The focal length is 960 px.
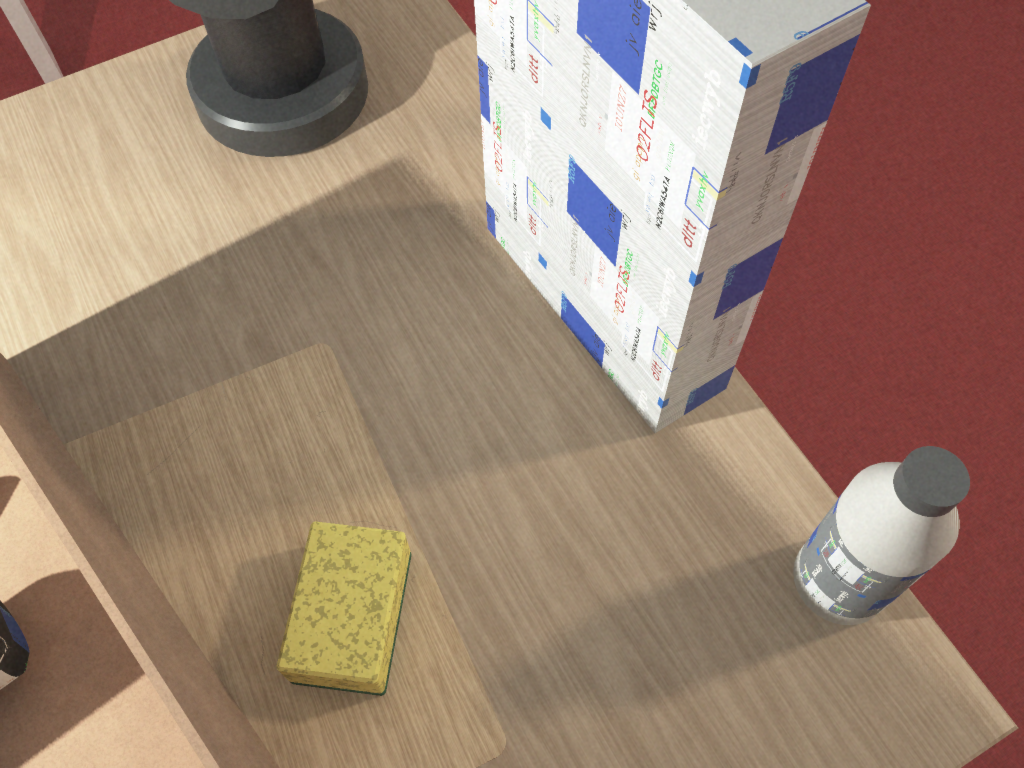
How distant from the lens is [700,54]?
375 mm

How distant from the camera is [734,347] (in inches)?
22.84

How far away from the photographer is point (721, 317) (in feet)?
1.736

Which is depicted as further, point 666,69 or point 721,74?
point 666,69

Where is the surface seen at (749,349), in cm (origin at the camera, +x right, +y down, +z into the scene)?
(37.0, -5.4, 150.1)

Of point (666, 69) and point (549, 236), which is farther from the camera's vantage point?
point (549, 236)

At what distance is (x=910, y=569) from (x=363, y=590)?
0.285m

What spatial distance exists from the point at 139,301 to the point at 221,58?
0.187m

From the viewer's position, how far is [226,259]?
2.270 feet

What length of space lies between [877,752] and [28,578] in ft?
1.635

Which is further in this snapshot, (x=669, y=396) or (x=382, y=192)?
(x=382, y=192)

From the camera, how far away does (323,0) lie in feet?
2.699

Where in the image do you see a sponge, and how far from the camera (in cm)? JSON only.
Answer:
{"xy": [346, 609], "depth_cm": 53.0}

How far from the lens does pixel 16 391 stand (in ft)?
1.909

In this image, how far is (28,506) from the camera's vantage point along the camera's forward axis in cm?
59.9

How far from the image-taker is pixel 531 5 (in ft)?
1.552

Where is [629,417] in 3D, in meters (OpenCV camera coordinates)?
(0.076, 0.022, 0.626)

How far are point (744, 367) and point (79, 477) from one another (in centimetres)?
110.0
